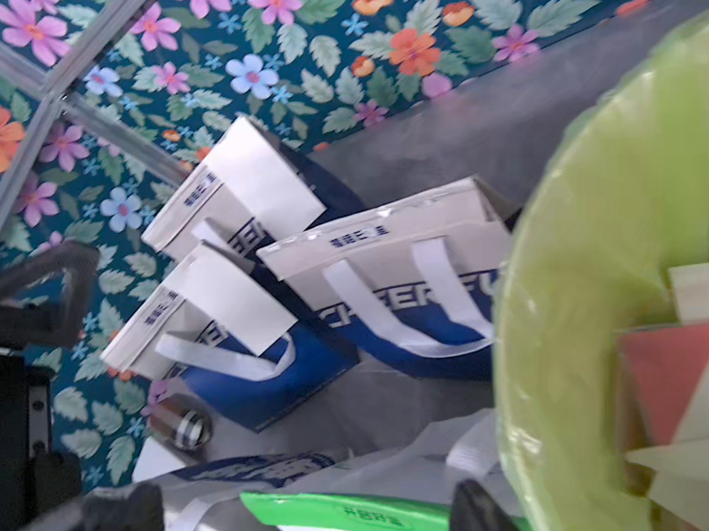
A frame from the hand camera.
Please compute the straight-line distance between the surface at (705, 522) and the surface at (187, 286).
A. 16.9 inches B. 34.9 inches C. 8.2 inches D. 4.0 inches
A
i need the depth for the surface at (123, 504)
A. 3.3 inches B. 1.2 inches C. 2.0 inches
A
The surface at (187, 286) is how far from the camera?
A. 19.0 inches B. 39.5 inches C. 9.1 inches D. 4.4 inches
A
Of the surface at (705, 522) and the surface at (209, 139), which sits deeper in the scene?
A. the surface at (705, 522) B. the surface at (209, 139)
B
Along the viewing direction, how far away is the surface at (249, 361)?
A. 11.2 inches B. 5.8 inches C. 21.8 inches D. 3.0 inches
C
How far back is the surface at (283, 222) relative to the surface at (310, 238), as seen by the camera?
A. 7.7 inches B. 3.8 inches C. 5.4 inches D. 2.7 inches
A
